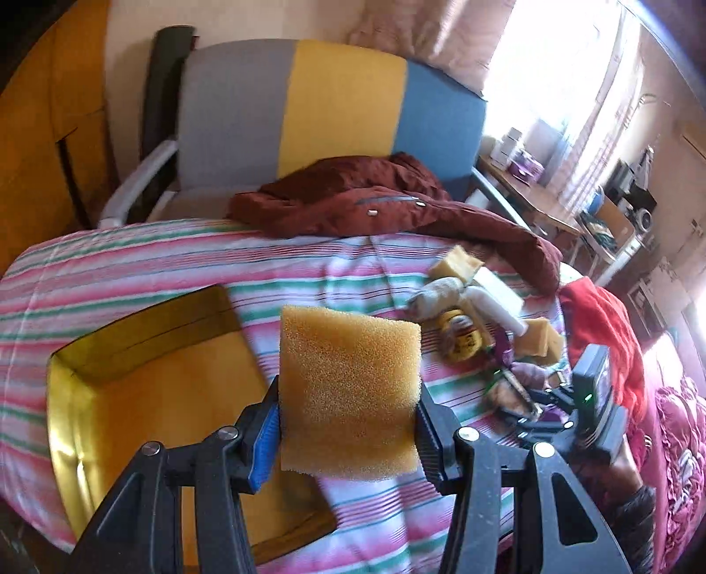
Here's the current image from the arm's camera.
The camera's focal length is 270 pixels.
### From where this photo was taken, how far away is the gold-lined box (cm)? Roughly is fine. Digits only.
24

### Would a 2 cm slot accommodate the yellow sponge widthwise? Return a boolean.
false

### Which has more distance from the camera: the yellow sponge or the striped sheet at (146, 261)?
striped sheet

